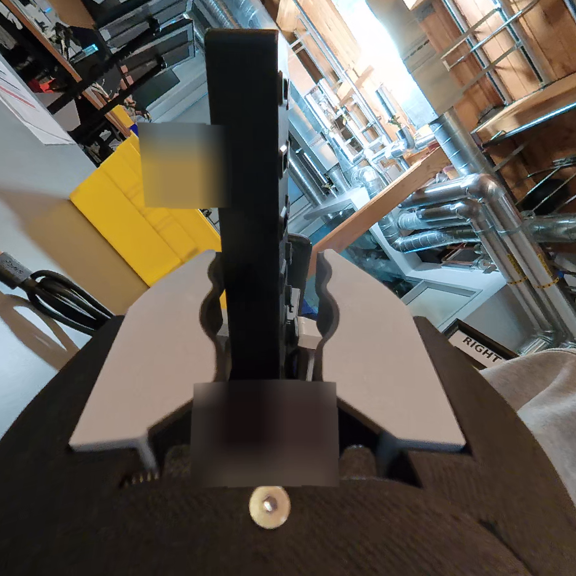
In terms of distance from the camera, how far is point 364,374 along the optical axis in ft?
0.25

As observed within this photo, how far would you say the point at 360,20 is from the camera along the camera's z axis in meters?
2.47

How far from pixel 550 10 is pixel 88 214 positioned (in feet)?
10.73

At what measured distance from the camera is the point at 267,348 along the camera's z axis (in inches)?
5.27

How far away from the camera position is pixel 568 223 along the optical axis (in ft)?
7.83

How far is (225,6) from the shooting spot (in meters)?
4.79

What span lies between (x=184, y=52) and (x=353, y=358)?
1.63 meters

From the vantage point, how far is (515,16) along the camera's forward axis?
7.840 feet

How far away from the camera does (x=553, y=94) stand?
7.472 ft

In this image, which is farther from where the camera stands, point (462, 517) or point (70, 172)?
point (70, 172)

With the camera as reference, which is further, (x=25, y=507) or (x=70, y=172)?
(x=70, y=172)

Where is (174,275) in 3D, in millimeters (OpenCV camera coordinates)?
(-37, -4, 106)

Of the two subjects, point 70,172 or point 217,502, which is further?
point 70,172

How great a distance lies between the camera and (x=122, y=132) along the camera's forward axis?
3.33m

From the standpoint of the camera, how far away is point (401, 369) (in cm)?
7.8

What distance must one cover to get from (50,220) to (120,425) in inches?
11.87

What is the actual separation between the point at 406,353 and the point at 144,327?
0.07 meters

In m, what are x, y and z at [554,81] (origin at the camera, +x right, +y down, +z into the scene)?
(1.973, -1.543, 2.558)

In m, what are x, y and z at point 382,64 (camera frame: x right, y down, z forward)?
(0.723, -1.740, 2.602)

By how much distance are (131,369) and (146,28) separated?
1308 millimetres

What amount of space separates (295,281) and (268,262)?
0.626ft
